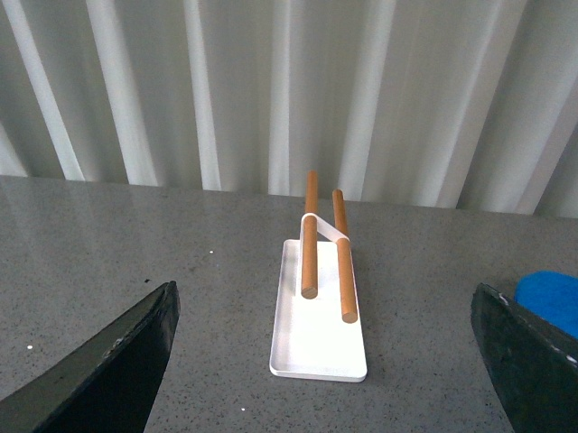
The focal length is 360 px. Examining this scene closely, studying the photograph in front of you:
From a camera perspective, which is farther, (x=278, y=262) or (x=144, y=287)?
(x=278, y=262)

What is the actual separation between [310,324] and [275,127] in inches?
14.97

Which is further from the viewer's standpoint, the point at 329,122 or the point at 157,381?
the point at 329,122

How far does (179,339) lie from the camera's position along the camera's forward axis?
422mm

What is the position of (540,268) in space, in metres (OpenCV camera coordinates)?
(0.403, 0.075, 0.572)

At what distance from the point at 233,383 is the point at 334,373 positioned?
109mm

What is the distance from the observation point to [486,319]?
93 millimetres

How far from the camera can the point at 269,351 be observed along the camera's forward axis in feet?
1.35

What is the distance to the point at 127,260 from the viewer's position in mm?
544

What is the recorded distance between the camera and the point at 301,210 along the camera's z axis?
2.275ft

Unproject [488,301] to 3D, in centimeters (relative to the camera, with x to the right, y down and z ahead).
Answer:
(5.2, 2.1, 9.3)

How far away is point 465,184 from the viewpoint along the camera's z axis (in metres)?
0.74

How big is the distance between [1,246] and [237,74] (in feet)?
1.56

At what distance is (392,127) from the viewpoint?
0.66 metres

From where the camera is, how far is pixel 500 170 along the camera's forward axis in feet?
2.29

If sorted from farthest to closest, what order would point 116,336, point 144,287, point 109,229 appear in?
point 109,229 → point 144,287 → point 116,336

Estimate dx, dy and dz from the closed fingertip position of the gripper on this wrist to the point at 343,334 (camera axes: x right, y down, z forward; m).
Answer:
(0.057, 0.114, 0.333)

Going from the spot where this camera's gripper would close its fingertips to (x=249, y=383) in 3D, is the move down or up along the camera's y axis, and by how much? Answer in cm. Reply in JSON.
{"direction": "down", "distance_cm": 14.9}

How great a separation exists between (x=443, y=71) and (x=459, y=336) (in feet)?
1.41

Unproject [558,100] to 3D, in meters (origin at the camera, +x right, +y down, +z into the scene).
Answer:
(0.440, -0.198, 0.582)

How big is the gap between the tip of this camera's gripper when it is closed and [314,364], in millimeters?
327

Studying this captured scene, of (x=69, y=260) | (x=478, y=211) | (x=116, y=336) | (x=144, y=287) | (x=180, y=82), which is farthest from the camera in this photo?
(x=478, y=211)

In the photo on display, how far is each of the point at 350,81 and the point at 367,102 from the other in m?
0.05

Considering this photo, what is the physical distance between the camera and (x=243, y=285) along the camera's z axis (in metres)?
0.51

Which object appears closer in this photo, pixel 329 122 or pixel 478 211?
pixel 329 122

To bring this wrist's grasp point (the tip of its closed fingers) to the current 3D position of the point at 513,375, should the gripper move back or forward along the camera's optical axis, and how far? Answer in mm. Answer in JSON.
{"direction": "back", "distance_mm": 18}
